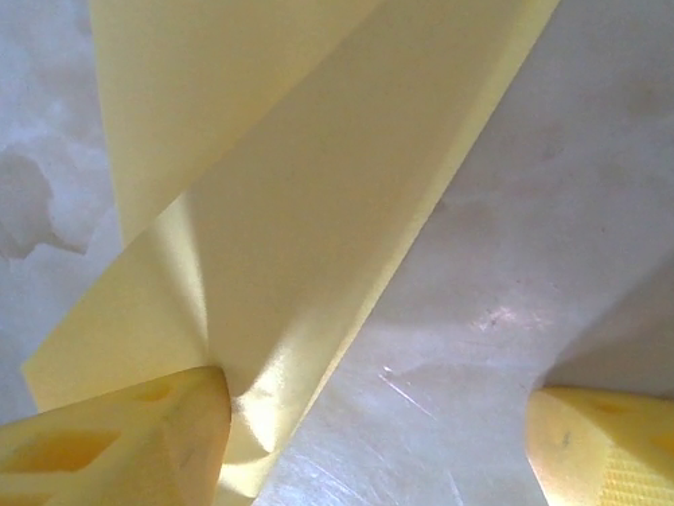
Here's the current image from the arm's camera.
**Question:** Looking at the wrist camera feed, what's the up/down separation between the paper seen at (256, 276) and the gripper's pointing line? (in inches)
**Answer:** 0.6 up

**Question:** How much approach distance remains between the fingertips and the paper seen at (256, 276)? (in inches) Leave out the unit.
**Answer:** 0.5

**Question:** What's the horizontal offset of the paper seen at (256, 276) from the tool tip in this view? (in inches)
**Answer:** 1.1 to the left

